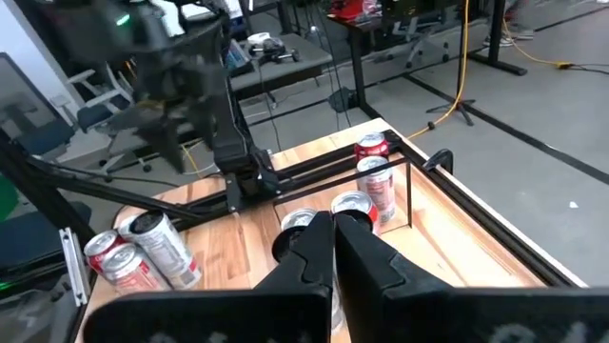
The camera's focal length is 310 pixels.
Question: Need depth of the spot at (218, 143) from the camera.
Answer: 0.61 metres.

Question: Please estimate how far the spot at (205, 255) lies from the spot at (218, 143).
Answer: 0.23 metres.

Question: Straight-line distance, the spot at (511, 143) to the spot at (459, 17)?
Answer: 2.16 metres.

